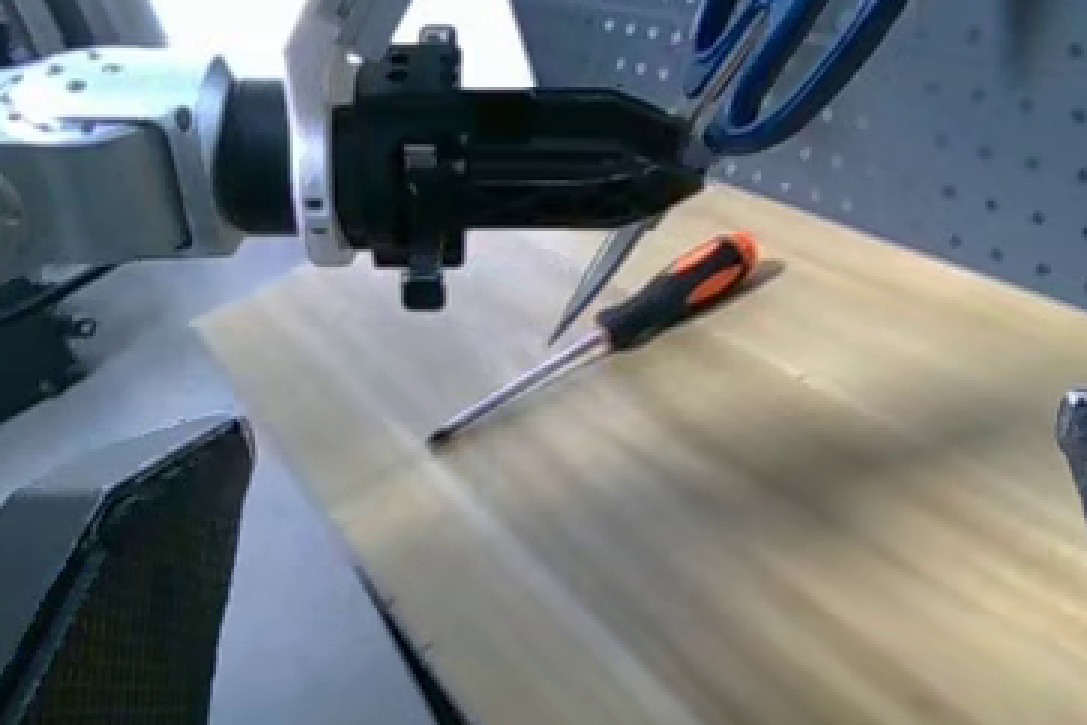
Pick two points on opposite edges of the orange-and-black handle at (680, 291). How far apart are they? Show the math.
Physical size ≈ 8.9 cm
Edges: (607, 340), (754, 242)
Apparent size = sqrt((754 - 607)^2 + (340 - 242)^2) = 177 px
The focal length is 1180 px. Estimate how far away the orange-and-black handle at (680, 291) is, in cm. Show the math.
Distance = focal length * physical size / apparent size = 1180 * 8.9 / 177 = 59.3 cm
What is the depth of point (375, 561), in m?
0.48
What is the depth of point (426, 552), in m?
0.48
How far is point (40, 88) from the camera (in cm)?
33.4
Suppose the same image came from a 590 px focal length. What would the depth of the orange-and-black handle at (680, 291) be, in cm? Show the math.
Distance = focal length * physical size / apparent size = 590 * 8.9 / 177 = 29.7 cm
